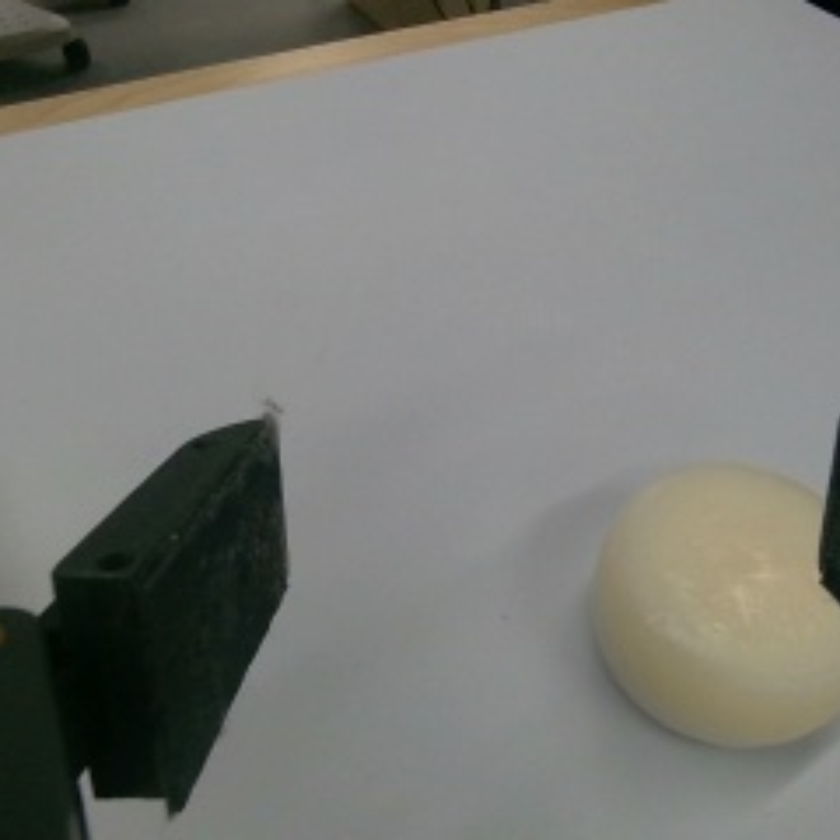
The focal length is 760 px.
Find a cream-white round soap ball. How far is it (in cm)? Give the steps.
Location: (736, 652)
Opposite edges: (675, 473), (768, 745)
Apparent size = sqrt((768 - 675)^2 + (745 - 473)^2) = 287 px
Actual size ≈ 6.4 cm
Distance = focal length * actual size / apparent size = 760 * 6.4 / 287 = 16.9 cm
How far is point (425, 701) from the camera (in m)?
0.184
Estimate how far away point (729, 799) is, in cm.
17.3
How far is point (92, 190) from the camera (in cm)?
31.3
